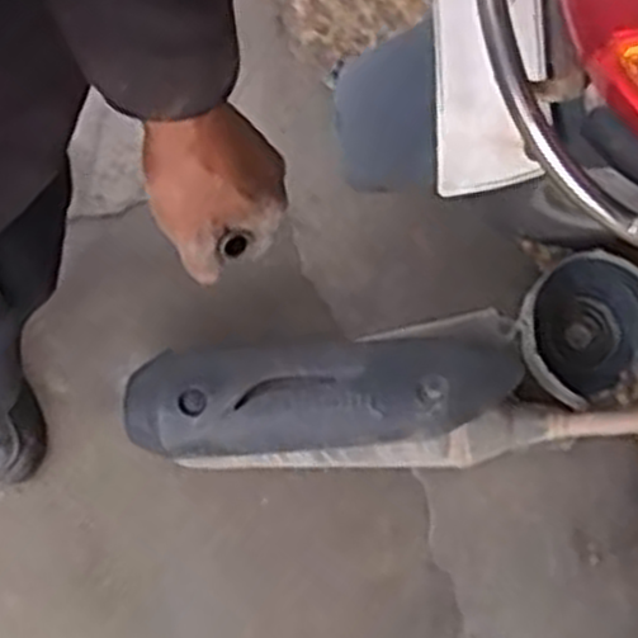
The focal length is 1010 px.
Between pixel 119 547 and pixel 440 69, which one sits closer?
pixel 440 69

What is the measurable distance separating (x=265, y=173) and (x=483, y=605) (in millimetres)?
749

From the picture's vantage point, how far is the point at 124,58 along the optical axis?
1.488 ft

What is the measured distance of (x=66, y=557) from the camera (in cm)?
120.6

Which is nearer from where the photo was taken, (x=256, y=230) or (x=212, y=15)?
(x=212, y=15)

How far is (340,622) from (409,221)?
46.6 centimetres

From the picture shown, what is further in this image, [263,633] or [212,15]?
[263,633]

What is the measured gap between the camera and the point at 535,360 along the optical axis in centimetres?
112.1

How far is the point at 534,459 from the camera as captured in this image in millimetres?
1199

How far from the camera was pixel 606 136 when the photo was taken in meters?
0.625

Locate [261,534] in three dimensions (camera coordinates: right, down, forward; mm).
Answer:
(-65, 245, 1178)

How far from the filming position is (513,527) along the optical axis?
1.177 m

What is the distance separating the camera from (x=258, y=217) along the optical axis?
21.71 inches

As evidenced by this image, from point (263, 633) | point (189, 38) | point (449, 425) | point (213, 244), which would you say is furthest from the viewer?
point (263, 633)

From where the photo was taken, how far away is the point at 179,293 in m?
1.227

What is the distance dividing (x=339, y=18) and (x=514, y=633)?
29.84 inches

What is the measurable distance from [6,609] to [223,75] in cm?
90.9

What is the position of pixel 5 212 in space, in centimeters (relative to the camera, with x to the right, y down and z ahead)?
(-18.1, -6.2, 57.9)

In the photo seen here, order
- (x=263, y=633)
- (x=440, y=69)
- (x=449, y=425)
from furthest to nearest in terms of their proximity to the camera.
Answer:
1. (x=263, y=633)
2. (x=449, y=425)
3. (x=440, y=69)

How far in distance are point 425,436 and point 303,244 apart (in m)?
0.301

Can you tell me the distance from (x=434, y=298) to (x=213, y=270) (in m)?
0.647

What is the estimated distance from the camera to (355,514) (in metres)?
1.176

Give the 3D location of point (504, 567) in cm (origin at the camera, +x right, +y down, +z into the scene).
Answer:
(20.8, 27.7, 116.3)
